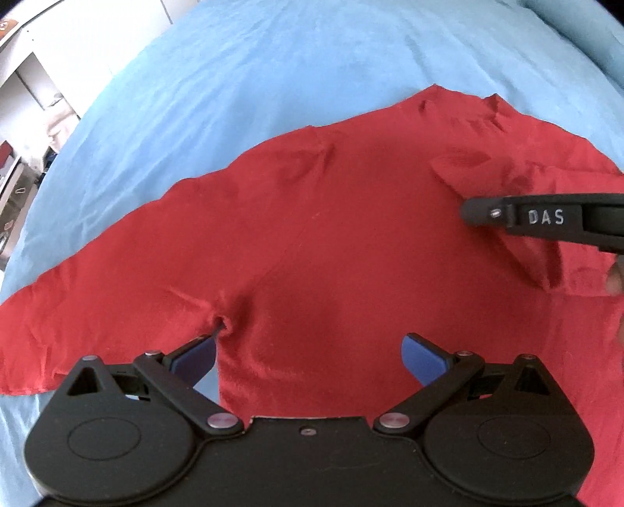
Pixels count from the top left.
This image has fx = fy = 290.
The camera is separated from the spot at (x=350, y=186) by 21 centimeters.
Comparing the spot at (x=297, y=296) and the spot at (x=105, y=244), the smaller distance from the camera belongs to the spot at (x=297, y=296).
Comparing the spot at (x=520, y=440) with the spot at (x=223, y=381), the nearer to the camera is the spot at (x=520, y=440).
In this image, the depth of the spot at (x=392, y=25) is roughly 36 centimeters.
Looking through the camera, the spot at (x=401, y=216) is about 19 centimeters away.
